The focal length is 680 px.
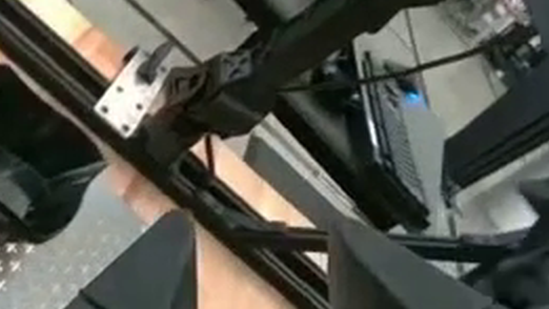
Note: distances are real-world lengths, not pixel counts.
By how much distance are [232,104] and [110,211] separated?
0.283 m

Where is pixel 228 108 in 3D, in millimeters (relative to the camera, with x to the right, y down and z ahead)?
(-49, -48, 693)

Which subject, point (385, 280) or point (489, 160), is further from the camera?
point (489, 160)

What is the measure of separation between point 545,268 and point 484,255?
382 mm

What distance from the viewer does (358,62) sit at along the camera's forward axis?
126.7 centimetres

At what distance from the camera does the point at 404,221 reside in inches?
41.94

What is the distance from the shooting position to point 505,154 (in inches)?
146.93

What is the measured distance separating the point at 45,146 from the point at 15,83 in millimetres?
40

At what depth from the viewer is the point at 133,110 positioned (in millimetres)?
759

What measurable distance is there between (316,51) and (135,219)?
0.919ft

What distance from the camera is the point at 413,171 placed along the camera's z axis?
3.714 feet

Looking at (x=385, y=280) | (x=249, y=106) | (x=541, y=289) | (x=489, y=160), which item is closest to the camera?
(x=385, y=280)

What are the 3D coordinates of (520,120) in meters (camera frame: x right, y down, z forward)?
(1.291, -0.183, 3.735)

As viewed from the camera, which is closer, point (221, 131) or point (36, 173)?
point (36, 173)

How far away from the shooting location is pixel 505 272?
39.7 cm

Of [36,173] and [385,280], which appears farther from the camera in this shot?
[36,173]

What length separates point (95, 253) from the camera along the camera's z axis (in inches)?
15.61

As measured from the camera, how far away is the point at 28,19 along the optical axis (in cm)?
73.1

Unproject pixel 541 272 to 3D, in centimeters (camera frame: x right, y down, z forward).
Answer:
(14.2, 6.3, 38.1)

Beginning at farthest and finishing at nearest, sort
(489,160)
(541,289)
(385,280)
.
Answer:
1. (489,160)
2. (541,289)
3. (385,280)

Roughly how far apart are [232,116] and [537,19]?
12.88 inches

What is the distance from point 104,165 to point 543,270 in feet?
0.808

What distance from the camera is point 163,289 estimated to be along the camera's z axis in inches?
3.04
